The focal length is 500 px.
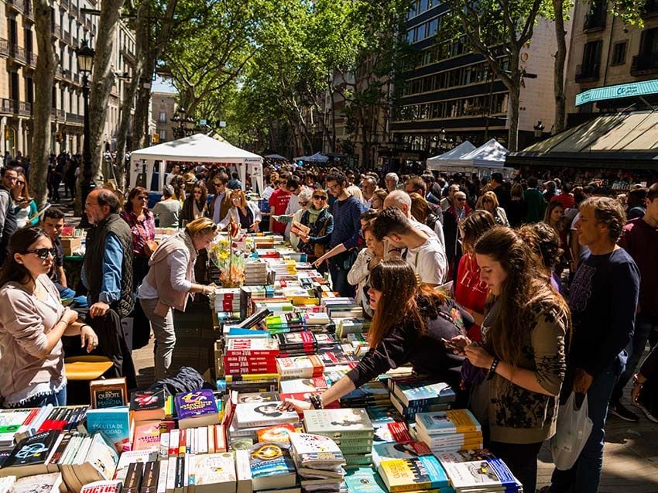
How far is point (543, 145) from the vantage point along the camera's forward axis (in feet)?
56.4

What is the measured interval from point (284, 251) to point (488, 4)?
62.1 feet

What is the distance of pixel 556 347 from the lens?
2.46 m

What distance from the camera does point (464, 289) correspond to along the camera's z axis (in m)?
4.22

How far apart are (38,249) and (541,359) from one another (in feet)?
9.59

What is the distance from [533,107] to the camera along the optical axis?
113 feet

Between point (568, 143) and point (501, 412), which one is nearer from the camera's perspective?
point (501, 412)

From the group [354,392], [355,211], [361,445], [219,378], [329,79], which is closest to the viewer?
[361,445]

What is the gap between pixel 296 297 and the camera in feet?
16.1

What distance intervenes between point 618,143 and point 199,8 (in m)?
16.6

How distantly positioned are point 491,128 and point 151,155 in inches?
1036

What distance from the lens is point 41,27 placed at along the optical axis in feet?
32.7

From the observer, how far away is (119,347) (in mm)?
4016

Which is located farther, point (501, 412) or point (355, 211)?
point (355, 211)

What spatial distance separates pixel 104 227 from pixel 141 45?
43.3 feet

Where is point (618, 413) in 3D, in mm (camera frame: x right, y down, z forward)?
(2866, 1653, 4988)

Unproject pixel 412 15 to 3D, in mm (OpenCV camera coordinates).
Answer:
(7813, -21530, 46938)

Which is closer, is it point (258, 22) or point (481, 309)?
point (481, 309)

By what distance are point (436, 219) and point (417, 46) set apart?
4366cm

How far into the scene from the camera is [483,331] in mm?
2906

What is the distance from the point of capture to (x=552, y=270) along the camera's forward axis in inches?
145

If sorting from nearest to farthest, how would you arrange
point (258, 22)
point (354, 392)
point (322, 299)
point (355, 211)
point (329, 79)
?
point (354, 392) → point (322, 299) → point (355, 211) → point (258, 22) → point (329, 79)

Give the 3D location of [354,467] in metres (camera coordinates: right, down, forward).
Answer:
(0.13, 1.10, 2.52)
